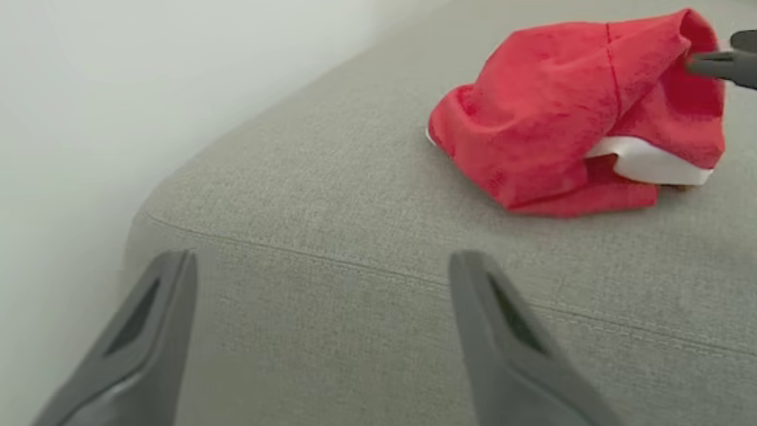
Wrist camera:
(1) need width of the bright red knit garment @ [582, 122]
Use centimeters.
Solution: Just about 12.3 centimeters.
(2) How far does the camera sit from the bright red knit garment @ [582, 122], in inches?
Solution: The camera is 14.6 inches from the bright red knit garment @ [582, 122].
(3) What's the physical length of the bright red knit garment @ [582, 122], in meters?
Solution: Around 0.188 meters, longest side.
